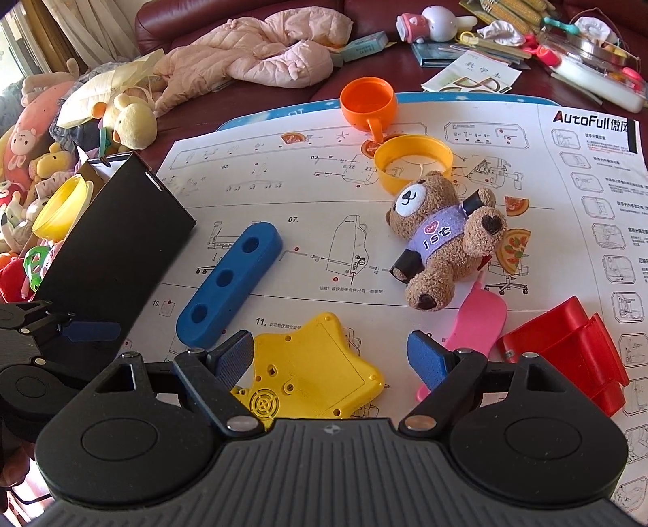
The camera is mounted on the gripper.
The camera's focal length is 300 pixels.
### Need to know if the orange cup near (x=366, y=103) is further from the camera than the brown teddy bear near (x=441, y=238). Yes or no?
Yes

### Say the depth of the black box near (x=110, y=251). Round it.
23 centimeters.

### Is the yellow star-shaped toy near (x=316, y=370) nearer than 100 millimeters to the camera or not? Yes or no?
No

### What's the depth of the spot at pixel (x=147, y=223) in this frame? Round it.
Estimated at 26 centimeters.

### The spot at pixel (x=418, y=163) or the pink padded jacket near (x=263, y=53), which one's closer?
That would be the spot at pixel (x=418, y=163).

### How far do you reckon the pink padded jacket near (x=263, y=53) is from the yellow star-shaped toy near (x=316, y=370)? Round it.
Straight line: 78 centimeters.

